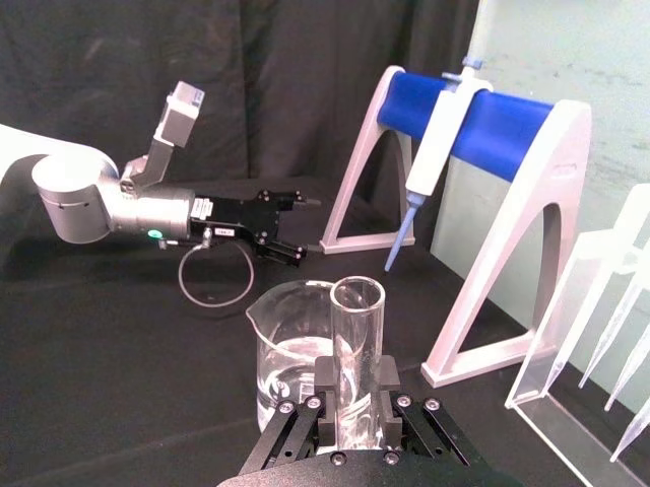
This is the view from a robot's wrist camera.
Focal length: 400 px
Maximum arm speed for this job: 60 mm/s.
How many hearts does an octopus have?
Three hearts

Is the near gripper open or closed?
Closed around a glass tube

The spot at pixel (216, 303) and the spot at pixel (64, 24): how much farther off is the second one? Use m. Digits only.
0.163

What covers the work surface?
Plain black cloth

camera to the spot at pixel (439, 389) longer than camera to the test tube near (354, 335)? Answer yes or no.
yes

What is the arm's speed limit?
The arm's speed limit is 60 mm/s.

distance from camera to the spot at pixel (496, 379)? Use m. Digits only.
0.416

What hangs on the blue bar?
Pipette

